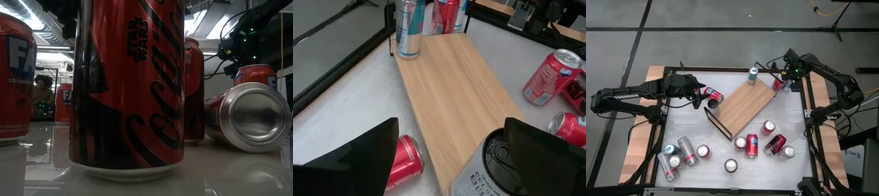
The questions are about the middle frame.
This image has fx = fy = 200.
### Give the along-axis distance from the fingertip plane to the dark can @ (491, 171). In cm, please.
1.6 cm.

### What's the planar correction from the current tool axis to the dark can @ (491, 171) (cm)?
3.2 cm to the right, then 4.7 cm down.

